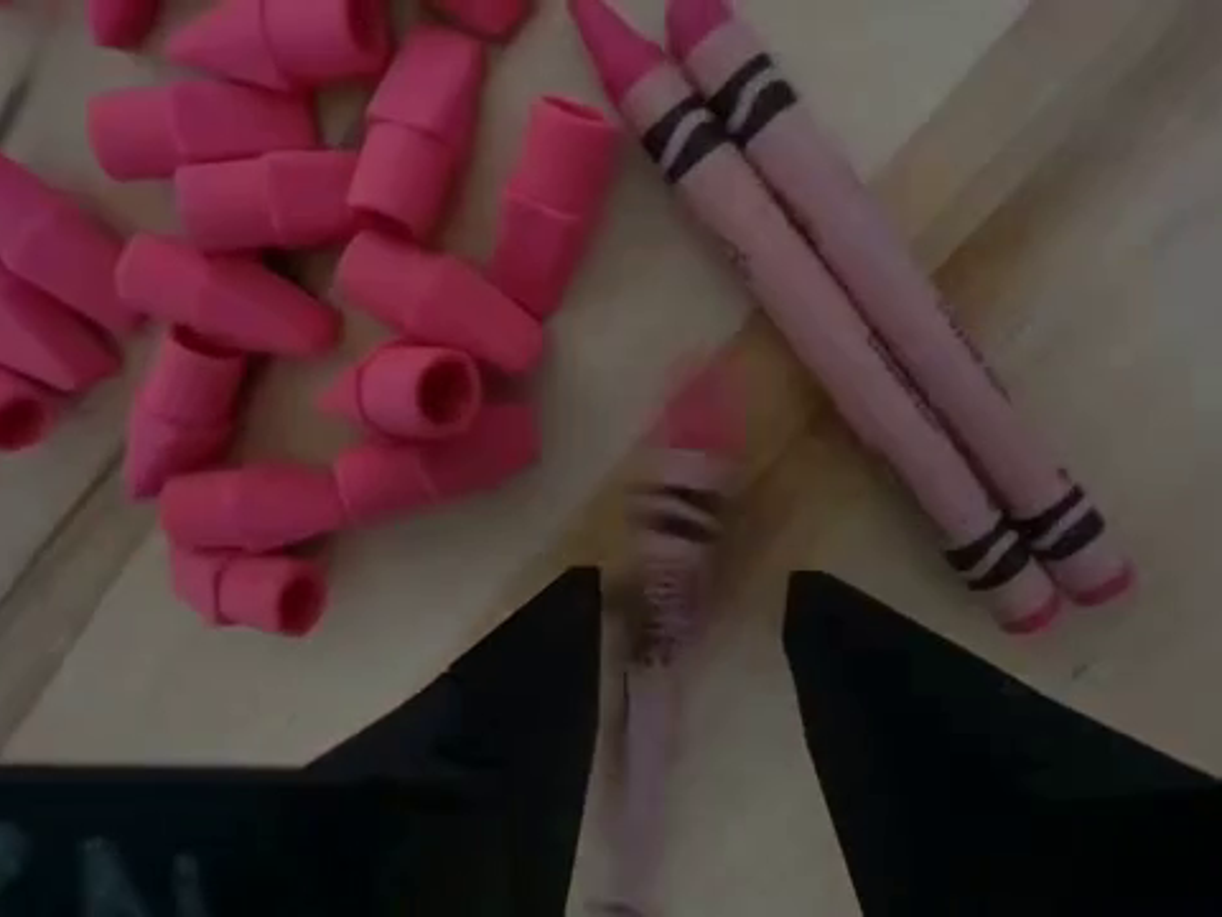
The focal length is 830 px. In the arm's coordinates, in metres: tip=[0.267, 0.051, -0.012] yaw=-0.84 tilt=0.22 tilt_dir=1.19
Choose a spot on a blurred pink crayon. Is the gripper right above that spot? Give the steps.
Blurred pink crayon: pixel (670, 551)
Spot straight below the gripper: (705, 609)
Error right in the picture ≈ -0.004 m
Error up in the picture ≈ 0.009 m
Picture right, in the arm's axes = (cos(yaw), sin(yaw)) = (cos(-0.84), sin(-0.84)) = (0.667, -0.745)
Picture up, in the arm's axes = (-sin(yaw), cos(yaw)) = (0.745, 0.667)
Move = error right · picture right + error up · picture up = -0.004 · (0.667, -0.745) + 0.009 · (0.745, 0.667) = (0.004, 0.009) m
New position = tip + move = (0.267, 0.051) + (0.004, 0.009) = (0.271, 0.060) m
Distance to move = √(0.004² + 0.009²) = 0.010 m
Lined up (within 0.02 m)? 0.010 < 0.02, so yes
